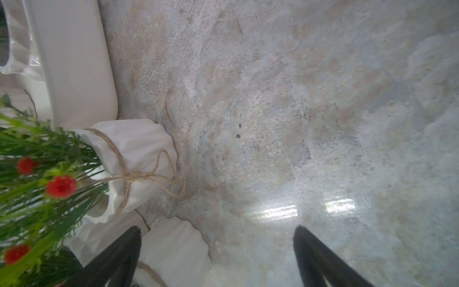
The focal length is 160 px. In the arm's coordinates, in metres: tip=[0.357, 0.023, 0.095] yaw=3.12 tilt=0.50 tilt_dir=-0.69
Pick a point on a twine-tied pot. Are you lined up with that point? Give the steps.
Twine-tied pot: at (139, 159)
Spot straight below the gripper: (254, 179)
Error right in the picture ≈ -0.102 m
Error up in the picture ≈ 0.025 m
Picture right, in the arm's axes = (cos(yaw), sin(yaw)) = (cos(3.12), sin(3.12)) = (-1.000, 0.022)
Picture up, in the arm's axes = (-sin(yaw), cos(yaw)) = (-0.022, -1.000)
Move = error right · picture right + error up · picture up = -0.102 · (-1.000, 0.022) + 0.025 · (-0.022, -1.000) = (0.101, -0.027) m
Target = tip + move = (0.357, 0.023) + (0.101, -0.027) = (0.458, -0.004) m
Distance to move = √(0.101² + (-0.027)²) = 0.105 m
Lined up (within 0.02 m)? 0.105 ≥ 0.02, so no
